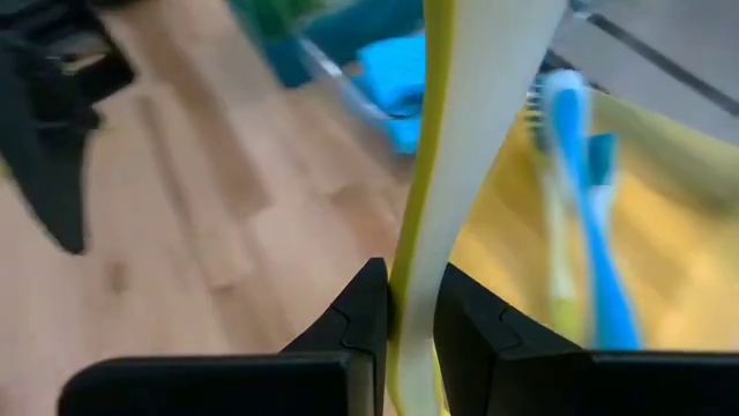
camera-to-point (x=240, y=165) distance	38 centimetres.
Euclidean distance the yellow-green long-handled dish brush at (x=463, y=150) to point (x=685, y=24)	56 centimetres.
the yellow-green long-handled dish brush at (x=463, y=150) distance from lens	7 centimetres.
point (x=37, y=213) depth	13 centimetres.
